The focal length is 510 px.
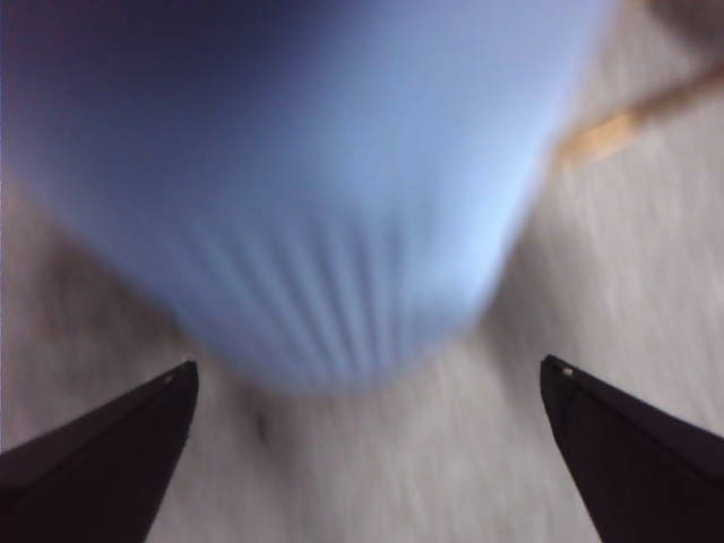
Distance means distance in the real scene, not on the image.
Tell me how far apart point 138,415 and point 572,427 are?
9.3cm

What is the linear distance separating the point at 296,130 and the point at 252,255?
0.080 ft

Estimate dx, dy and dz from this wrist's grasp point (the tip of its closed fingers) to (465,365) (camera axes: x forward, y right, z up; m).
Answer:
(0.034, 0.031, -0.004)

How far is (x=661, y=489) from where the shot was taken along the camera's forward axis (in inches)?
3.48

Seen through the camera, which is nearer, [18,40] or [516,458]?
[18,40]

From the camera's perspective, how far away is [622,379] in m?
0.169

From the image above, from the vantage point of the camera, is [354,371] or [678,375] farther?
[678,375]

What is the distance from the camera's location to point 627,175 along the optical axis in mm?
176

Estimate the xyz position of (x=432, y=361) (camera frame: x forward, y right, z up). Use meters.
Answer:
(0.166, 0.020, -0.029)

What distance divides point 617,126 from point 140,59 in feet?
0.519

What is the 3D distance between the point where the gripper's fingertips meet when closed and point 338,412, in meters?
0.037

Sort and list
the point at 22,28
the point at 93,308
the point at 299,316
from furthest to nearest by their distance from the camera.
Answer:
the point at 93,308
the point at 299,316
the point at 22,28

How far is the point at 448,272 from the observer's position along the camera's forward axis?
0.366 feet

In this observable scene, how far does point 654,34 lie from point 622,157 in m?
0.048

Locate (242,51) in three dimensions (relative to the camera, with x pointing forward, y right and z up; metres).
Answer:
(0.076, -0.019, 0.033)

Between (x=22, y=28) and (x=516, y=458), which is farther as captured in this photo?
(x=516, y=458)

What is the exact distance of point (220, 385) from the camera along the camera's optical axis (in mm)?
162

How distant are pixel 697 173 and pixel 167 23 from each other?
0.176 m

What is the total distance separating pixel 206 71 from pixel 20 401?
13.6 cm

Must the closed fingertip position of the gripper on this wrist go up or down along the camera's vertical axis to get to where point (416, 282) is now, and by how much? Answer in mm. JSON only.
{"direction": "up", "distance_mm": 25}

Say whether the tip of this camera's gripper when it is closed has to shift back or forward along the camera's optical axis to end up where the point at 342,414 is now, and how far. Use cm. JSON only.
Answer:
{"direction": "forward", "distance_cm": 3.1}

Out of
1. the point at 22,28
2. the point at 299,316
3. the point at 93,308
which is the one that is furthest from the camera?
the point at 93,308

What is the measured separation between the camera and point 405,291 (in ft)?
0.357

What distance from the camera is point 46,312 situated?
161 millimetres

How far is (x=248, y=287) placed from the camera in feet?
0.322

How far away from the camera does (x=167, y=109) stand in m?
0.078

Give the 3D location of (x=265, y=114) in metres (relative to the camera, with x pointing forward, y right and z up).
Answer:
(0.080, -0.016, 0.024)
